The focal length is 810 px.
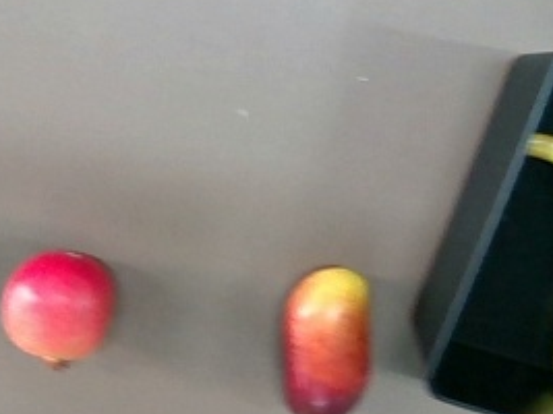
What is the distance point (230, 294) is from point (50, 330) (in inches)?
5.63

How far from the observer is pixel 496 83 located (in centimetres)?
59.0

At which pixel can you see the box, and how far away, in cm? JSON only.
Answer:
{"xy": [464, 278], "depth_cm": 53.5}

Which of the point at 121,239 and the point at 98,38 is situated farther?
the point at 121,239

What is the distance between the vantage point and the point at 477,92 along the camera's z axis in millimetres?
591

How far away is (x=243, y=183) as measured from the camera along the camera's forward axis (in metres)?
0.596

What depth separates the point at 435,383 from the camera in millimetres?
554

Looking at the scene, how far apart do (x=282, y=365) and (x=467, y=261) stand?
0.585 ft

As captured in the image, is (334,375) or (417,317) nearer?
(334,375)

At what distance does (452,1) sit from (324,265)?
21.4cm

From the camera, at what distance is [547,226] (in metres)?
0.621

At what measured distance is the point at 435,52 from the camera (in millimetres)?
581

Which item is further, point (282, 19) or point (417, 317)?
point (417, 317)

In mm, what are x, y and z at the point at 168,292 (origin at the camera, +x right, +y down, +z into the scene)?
(-84, 66, 615)

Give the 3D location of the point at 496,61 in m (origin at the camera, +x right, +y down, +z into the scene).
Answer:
(0.156, -0.105, 0.586)

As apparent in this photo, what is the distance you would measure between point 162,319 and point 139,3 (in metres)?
0.240

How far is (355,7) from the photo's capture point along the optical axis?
568 millimetres

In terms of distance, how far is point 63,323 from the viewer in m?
0.541
